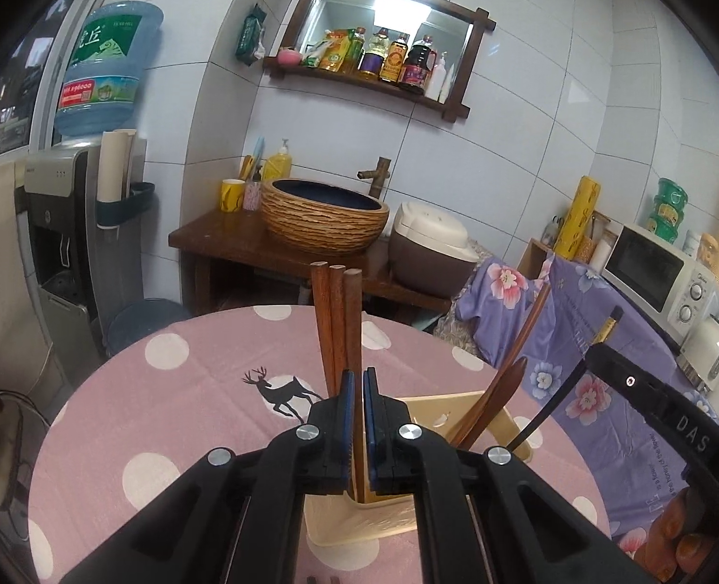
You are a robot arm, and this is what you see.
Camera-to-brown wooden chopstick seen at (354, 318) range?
Estimated at 13.3 cm.
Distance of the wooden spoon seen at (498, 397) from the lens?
It's 18.8 cm away.
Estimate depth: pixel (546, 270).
93.0 cm or so.
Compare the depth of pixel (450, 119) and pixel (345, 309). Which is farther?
Pixel (450, 119).
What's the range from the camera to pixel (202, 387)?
Roughly 29.8 cm from the viewpoint.
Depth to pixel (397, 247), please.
Pixel (397, 247) sits about 69.3 cm away.
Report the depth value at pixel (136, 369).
Its depth is about 27.6 cm.
